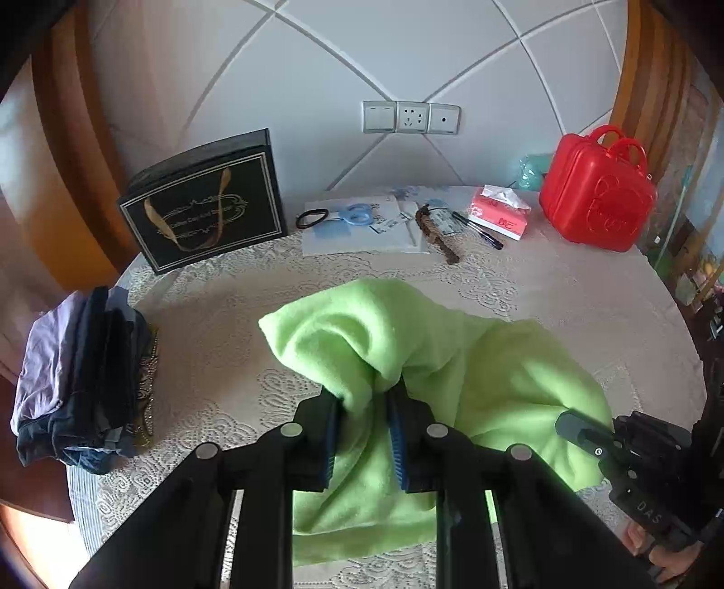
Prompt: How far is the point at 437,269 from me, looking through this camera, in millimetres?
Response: 439 mm.

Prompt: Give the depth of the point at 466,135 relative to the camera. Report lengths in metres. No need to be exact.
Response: 0.62 m.

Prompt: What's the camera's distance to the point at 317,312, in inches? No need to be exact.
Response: That's 5 in.

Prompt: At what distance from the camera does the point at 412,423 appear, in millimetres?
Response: Maybe 93 mm.

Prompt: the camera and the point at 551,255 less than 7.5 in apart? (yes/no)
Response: no

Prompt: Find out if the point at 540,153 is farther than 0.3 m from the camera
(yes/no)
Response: yes

